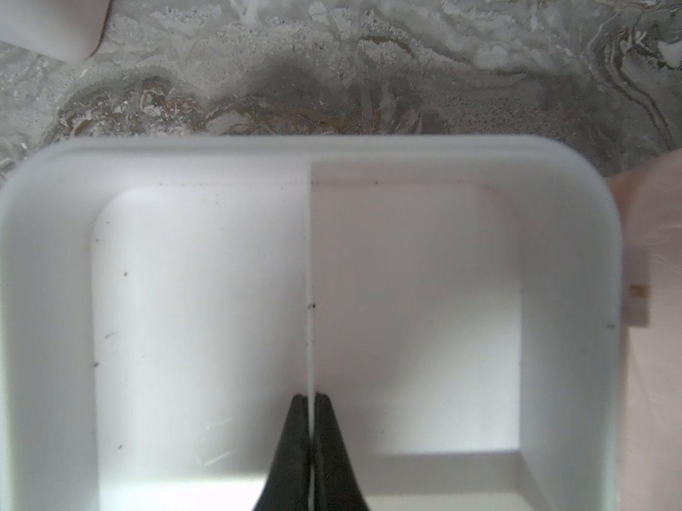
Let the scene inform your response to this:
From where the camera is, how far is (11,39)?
154 millimetres

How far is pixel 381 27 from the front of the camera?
20.0 cm

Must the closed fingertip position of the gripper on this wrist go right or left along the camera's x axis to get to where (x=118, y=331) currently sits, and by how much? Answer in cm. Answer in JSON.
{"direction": "left", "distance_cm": 7.1}

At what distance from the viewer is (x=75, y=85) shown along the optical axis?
17.5 cm

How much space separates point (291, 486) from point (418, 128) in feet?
0.673

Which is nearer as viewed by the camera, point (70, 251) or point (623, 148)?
point (70, 251)

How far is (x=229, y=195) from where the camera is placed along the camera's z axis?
0.325ft

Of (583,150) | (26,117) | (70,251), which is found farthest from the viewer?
(583,150)

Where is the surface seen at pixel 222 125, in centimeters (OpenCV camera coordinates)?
(-8.2, -8.3, 18.8)

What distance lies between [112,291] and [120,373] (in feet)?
0.090

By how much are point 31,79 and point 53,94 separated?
17 mm

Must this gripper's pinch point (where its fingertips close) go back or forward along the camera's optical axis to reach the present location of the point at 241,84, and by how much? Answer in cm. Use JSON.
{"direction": "forward", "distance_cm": 9.3}

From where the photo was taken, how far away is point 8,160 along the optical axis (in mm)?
170

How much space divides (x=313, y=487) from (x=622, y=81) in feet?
1.018

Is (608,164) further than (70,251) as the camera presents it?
Yes

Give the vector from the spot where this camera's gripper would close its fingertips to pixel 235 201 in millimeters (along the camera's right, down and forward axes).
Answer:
(-30, -67, 4)

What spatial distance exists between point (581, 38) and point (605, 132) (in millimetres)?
65

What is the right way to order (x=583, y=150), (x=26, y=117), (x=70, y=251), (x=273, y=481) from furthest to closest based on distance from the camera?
(x=583, y=150)
(x=26, y=117)
(x=70, y=251)
(x=273, y=481)

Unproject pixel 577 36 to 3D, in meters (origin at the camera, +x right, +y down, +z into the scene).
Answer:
(0.168, -0.147, 0.219)

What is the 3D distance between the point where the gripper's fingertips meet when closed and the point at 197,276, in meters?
0.061

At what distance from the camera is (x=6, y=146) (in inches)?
6.70

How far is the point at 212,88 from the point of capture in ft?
0.613

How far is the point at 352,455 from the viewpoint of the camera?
130 mm

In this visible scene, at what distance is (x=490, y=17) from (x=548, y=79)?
59 millimetres

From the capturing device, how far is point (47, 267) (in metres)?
0.078

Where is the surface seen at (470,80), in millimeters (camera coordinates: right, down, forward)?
(91, -116, 210)

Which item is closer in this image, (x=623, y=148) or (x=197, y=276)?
(x=197, y=276)
